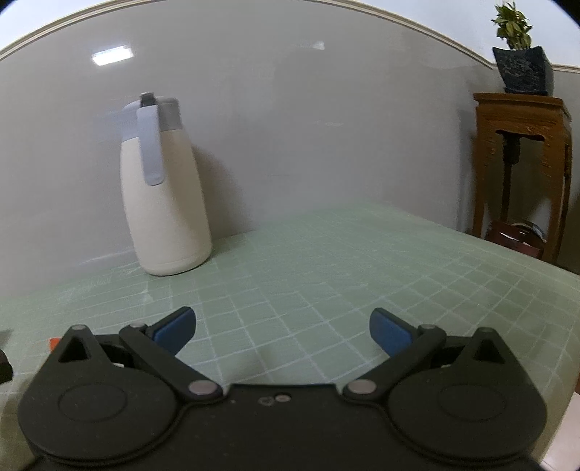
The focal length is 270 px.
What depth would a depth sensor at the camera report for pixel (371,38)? 0.50 metres
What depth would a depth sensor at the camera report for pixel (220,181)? 0.49 metres
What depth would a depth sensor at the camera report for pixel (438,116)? 0.65 metres
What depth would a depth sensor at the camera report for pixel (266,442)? 0.04 metres
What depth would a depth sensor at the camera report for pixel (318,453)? 0.04 metres
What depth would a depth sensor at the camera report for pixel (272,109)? 0.48 metres
